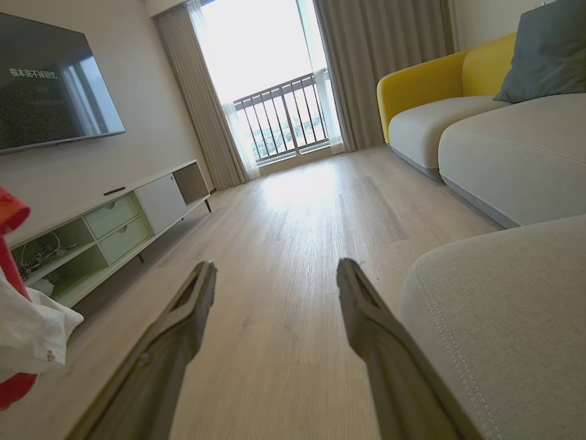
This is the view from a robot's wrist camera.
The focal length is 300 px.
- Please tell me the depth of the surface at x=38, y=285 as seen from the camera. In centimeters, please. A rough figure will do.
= 121
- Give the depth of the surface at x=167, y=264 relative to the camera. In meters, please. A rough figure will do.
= 1.79
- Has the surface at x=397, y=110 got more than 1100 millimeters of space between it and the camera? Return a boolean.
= true
